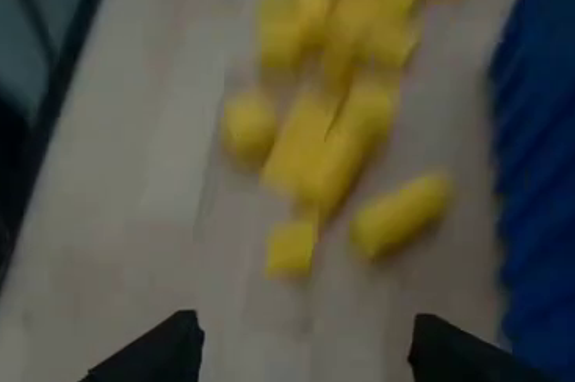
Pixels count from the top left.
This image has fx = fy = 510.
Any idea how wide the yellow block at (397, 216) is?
31 mm.
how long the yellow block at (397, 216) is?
71 mm.
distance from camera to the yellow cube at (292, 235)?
316 mm.
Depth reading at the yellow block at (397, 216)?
312 mm.
